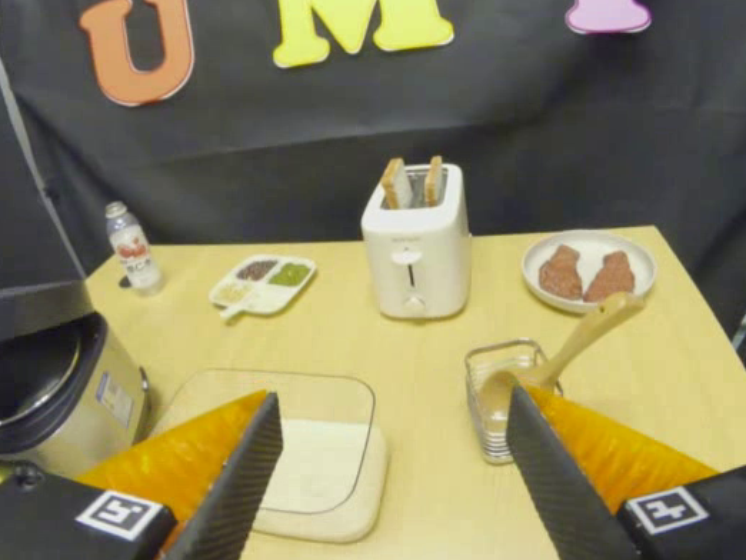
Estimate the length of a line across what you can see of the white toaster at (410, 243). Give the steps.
True size ≈ 12.9 cm
Opposite edges: (367, 248), (469, 237)
Apparent size = √((469 - 367)² + (248 - 237)²) = 103 px
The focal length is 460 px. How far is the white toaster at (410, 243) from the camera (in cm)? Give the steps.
Depth = focal length · true size / apparent size = 460 · 12.9 / 103 = 57.6 cm
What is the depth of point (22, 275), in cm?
85.7
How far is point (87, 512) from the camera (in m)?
0.06
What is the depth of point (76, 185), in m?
0.99
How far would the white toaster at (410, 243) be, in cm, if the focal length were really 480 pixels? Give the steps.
Depth = focal length · true size / apparent size = 480 · 12.9 / 103 = 60.1 cm
